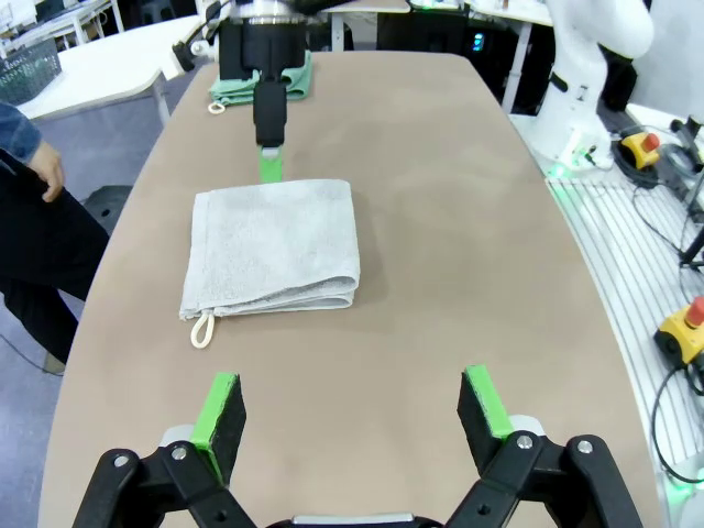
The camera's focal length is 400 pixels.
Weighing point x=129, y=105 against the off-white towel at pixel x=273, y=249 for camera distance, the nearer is the off-white towel at pixel x=273, y=249.
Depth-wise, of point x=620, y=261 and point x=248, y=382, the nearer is point x=248, y=382.
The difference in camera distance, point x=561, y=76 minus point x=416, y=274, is 222 millimeters.
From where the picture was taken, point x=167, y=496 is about 84 millimeters away.
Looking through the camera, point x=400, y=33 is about 1540 millimeters away.
